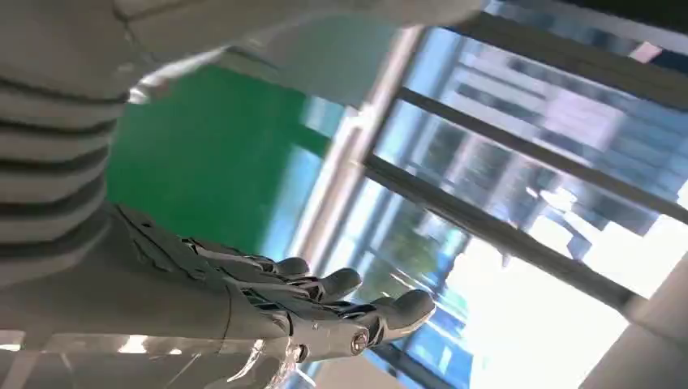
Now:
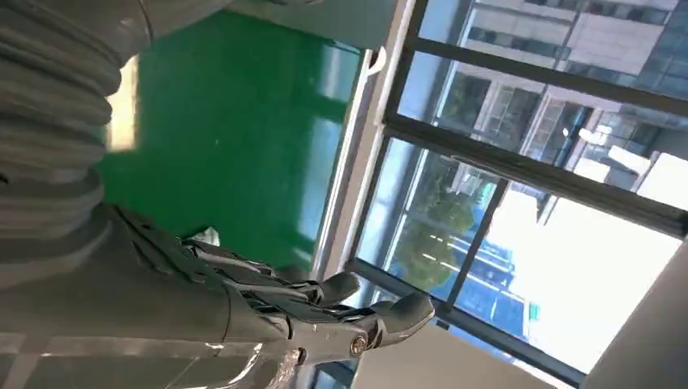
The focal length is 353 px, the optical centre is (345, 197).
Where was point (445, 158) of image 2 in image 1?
[416, 204]
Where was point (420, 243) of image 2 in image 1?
[382, 282]
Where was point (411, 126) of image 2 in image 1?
[388, 170]
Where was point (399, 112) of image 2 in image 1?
[378, 154]
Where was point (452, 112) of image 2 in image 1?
[429, 160]
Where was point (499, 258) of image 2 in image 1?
[455, 305]
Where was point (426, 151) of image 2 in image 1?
[399, 195]
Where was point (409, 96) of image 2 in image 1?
[389, 141]
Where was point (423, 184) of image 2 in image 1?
[392, 224]
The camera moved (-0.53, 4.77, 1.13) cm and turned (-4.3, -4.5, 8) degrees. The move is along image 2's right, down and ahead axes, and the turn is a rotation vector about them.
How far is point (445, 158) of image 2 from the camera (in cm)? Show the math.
Match in image 1: (416, 204)
Lens distortion: small
Corrected for the turn = (416, 204) rotated by (4.3, 4.5, -8) degrees = (444, 165)
Parallax in y = 165 − 158 = 7 px, too small to triangulate
Estimated depth ≈ 289.4 cm
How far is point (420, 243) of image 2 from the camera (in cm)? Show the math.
Match in image 1: (382, 282)
Lens distortion: small
Corrected for the turn = (382, 282) rotated by (4.3, 4.5, -8) degrees = (419, 248)
Parallax in y = 248 − 243 = 5 px, too small to triangulate
Estimated depth ≈ 319.5 cm
